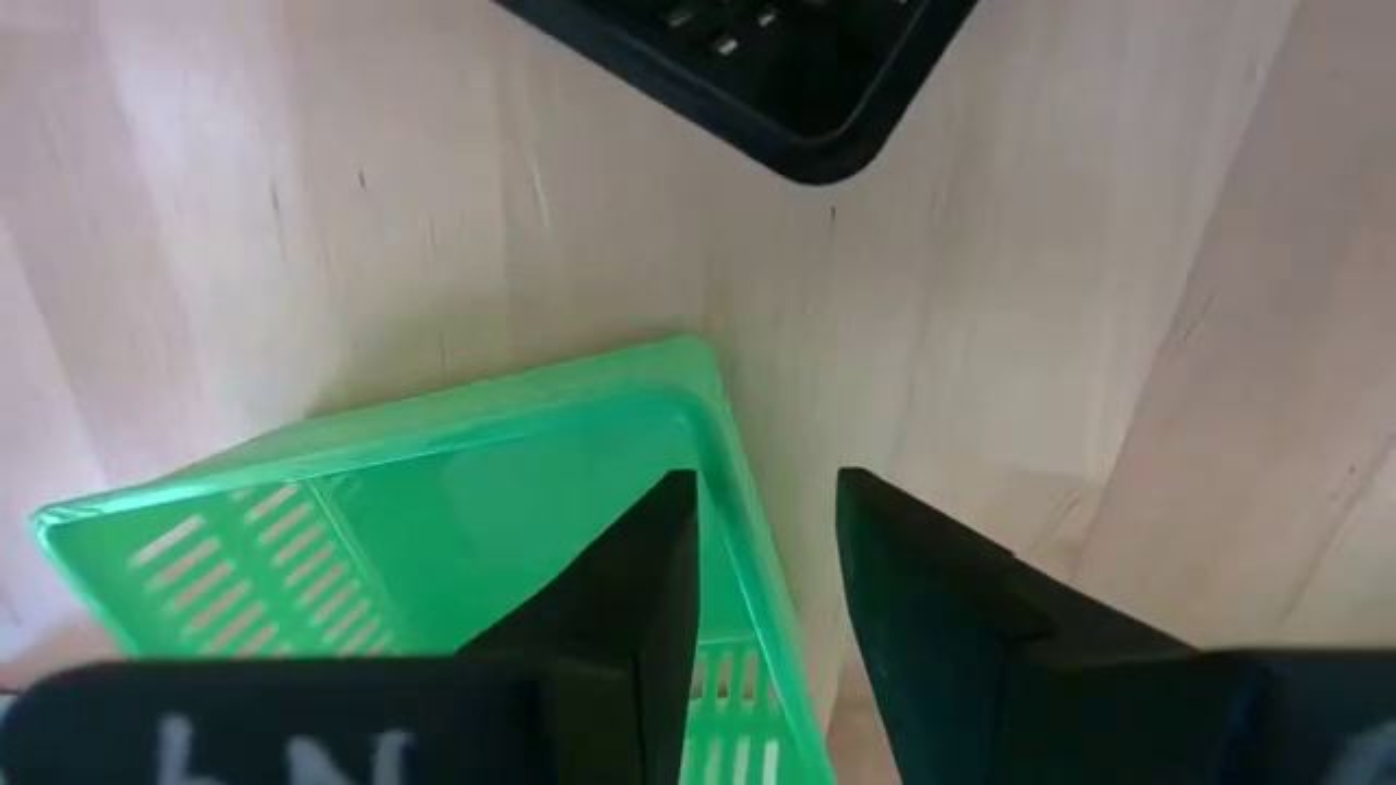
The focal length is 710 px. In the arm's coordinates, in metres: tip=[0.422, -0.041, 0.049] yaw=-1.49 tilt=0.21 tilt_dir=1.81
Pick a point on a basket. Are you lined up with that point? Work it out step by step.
Basket: at (352, 541)
Going straight down, the gripper lands at: (791, 385)
Gap right in the image ≈ -0.119 m
Gap up in the image ≈ -0.057 m
Image right, in the arm's axes = (cos(yaw), sin(yaw)) = (cos(-1.49), sin(-1.49)) = (0.081, -0.997)
Image up, in the arm's axes = (-sin(yaw), cos(yaw)) = (0.997, 0.081)
Move = gap right × image right + gap up × image up = -0.119 × (0.081, -0.997) + (-0.057) × (0.997, 0.081) = (-0.066, 0.114) m
Target = tip + move = (0.422, -0.041) + (-0.066, 0.114) = (0.356, 0.073) m
Length of the move = √((-0.066)² + 0.114²) = 0.132 m
Lined up (within 0.02 m)? 0.132 ≥ 0.02, so no
